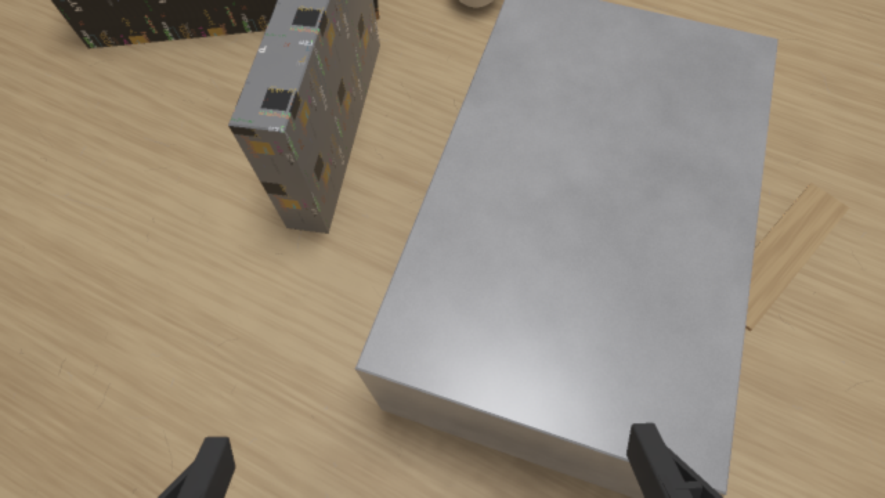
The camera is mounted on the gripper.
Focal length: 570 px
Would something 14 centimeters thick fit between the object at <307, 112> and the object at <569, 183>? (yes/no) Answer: no
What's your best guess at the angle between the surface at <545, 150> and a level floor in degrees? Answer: about 0 deg
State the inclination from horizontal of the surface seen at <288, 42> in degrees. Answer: about 0 deg
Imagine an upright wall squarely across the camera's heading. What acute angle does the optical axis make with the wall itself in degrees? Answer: about 26 deg
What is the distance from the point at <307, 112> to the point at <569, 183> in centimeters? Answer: about 13 centimeters
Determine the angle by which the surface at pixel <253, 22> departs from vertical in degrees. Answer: about 0 deg
